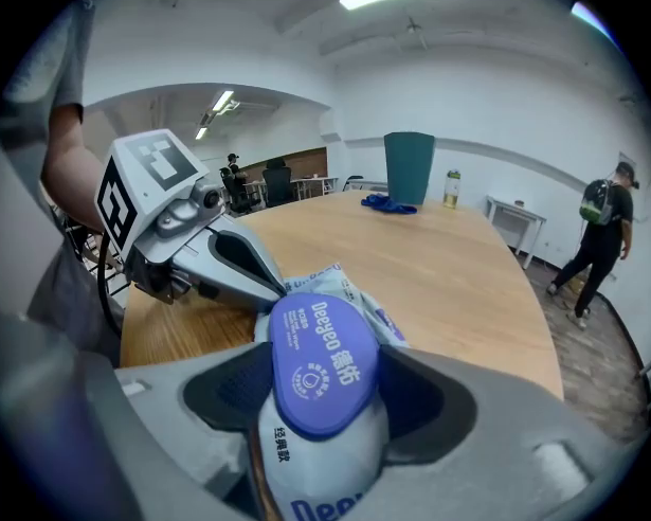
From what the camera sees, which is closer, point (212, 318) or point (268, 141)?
point (212, 318)

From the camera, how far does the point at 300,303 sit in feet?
0.437

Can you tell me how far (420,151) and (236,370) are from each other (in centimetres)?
74.2

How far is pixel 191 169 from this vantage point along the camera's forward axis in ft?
0.349

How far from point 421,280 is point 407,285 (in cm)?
2.8

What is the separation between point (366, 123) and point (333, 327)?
10.914 ft

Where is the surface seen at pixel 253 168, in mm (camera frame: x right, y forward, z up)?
(-2329, 4527, 2979)

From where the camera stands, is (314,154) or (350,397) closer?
(350,397)

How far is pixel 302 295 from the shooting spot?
0.137 metres

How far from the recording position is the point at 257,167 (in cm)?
438.4

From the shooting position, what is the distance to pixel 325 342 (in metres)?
0.108

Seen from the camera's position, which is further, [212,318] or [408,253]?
[408,253]

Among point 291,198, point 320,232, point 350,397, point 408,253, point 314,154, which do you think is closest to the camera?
point 350,397

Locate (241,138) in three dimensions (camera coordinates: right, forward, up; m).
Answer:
(-2.884, 4.377, 4.241)

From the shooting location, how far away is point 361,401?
0.077 metres

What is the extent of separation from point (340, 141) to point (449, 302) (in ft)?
11.398

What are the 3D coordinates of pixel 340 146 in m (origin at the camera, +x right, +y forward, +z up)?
(0.285, 2.742, 2.231)

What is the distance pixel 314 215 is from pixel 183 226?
1.336 ft

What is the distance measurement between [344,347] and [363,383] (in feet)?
0.090

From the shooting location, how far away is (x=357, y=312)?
11.6cm

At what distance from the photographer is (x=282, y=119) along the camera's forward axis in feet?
10.450

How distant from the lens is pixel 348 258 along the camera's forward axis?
0.247 meters

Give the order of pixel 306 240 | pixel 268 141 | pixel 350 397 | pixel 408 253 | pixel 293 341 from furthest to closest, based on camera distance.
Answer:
pixel 268 141 → pixel 306 240 → pixel 408 253 → pixel 293 341 → pixel 350 397
